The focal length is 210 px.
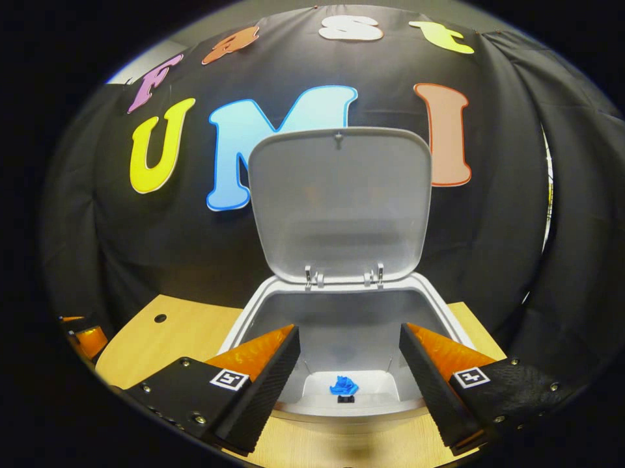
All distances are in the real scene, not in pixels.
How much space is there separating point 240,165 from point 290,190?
0.279 metres

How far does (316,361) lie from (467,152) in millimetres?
628

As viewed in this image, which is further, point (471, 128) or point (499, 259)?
point (499, 259)

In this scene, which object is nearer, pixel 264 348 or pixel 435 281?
pixel 264 348

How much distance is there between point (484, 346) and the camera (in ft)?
0.970

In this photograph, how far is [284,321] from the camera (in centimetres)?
28.4

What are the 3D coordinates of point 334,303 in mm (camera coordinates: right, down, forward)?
(28, 107, 267)

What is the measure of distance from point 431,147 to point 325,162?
0.336m

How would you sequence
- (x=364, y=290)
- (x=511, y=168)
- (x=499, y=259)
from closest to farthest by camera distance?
(x=364, y=290), (x=511, y=168), (x=499, y=259)

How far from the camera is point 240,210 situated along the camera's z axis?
46.2cm

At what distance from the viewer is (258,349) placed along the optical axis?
10.9 cm

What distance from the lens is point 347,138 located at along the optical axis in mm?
183

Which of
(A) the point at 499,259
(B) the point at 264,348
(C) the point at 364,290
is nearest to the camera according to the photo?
(B) the point at 264,348

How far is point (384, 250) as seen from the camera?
0.234 m

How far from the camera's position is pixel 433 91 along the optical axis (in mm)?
323

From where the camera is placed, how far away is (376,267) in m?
0.246

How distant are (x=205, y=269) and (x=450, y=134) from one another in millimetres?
763

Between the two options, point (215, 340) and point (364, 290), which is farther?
point (215, 340)

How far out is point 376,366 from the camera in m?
0.322

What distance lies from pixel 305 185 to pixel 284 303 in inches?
6.88

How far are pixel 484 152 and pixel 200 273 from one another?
877mm

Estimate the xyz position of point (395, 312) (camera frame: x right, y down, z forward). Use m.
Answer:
(0.116, 0.129, 0.262)

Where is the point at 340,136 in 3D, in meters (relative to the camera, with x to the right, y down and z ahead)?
(0.024, -0.109, 0.183)
